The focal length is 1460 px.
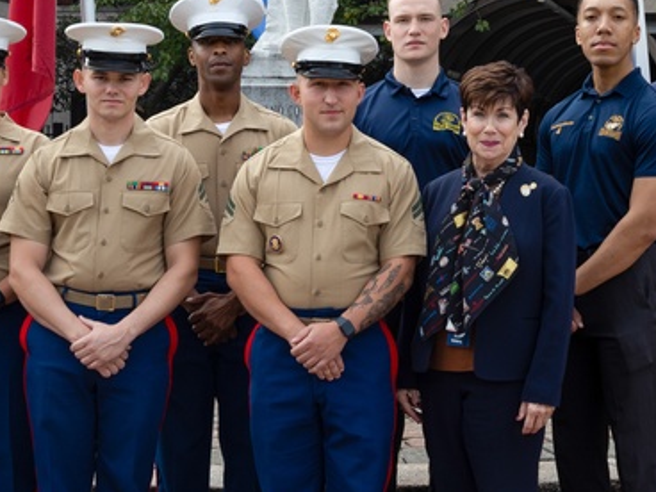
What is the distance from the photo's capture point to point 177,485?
513 centimetres

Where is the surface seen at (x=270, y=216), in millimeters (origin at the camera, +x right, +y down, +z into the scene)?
(-190, -96, 4764)

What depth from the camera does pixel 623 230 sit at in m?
4.93

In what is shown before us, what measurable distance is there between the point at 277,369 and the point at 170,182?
0.73 m

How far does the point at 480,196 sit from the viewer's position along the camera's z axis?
4.74 m

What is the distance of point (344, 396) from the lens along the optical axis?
185 inches

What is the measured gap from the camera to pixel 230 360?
516 centimetres

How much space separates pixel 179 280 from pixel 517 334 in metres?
1.11

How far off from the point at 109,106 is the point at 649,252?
189 centimetres

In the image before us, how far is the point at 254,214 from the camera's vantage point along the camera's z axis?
4783 millimetres

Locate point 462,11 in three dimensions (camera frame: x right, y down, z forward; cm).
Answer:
(187, -327, 2040)

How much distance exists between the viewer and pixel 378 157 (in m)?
4.82

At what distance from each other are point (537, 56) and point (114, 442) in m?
19.7

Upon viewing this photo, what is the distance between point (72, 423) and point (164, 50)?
1441cm

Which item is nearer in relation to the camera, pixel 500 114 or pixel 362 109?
pixel 500 114

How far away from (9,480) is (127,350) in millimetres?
683

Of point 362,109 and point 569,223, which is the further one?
point 362,109

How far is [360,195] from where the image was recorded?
474 cm

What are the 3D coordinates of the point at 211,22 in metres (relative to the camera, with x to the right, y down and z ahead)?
(-0.42, -0.81, 5.23)

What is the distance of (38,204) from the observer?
484cm
